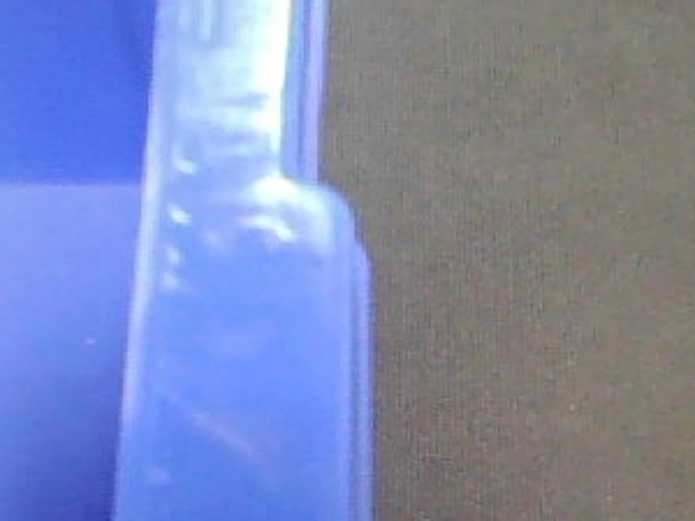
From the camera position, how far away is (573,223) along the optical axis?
1.697 feet

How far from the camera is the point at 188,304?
106 millimetres

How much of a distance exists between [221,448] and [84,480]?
192 millimetres

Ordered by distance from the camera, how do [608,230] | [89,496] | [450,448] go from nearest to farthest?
1. [89,496]
2. [450,448]
3. [608,230]

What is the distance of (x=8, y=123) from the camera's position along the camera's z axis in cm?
28.9

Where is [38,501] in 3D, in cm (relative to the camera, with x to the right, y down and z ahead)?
(-7.7, 6.0, 27.7)

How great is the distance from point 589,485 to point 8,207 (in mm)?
245

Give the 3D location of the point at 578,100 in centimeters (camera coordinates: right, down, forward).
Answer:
(10.4, -7.3, 55.2)

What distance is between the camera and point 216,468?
0.100 m

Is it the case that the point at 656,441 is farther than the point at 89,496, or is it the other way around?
the point at 656,441

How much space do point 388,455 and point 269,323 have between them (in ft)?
0.827

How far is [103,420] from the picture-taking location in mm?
286

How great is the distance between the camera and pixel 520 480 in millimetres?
426

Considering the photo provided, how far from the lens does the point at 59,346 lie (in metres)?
0.294

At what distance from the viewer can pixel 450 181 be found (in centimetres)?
52.7

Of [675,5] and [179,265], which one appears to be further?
[675,5]

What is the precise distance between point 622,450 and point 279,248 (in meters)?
0.374

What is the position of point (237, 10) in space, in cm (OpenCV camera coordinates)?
(-1.1, -2.6, 12.0)

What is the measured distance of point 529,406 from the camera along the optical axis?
0.460m

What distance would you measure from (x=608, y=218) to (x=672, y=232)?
27mm

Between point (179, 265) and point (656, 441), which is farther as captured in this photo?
point (656, 441)

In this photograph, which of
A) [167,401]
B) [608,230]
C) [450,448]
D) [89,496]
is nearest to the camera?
[167,401]

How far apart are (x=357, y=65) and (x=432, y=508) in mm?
251
